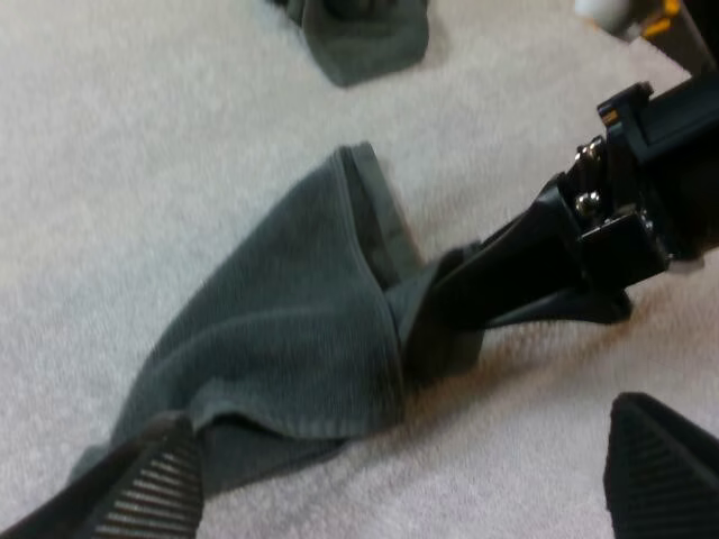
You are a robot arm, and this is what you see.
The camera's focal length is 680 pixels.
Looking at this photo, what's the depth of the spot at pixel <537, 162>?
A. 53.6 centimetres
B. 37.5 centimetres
A. 53.6 centimetres
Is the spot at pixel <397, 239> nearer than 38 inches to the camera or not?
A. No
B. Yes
B. Yes
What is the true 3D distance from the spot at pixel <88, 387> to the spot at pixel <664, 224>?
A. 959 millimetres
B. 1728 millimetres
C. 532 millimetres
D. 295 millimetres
D. 295 millimetres
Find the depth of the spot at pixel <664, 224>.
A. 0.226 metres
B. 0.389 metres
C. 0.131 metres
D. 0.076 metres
A. 0.226 metres
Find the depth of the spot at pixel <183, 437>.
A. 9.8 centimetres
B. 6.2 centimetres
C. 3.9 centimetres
A. 9.8 centimetres
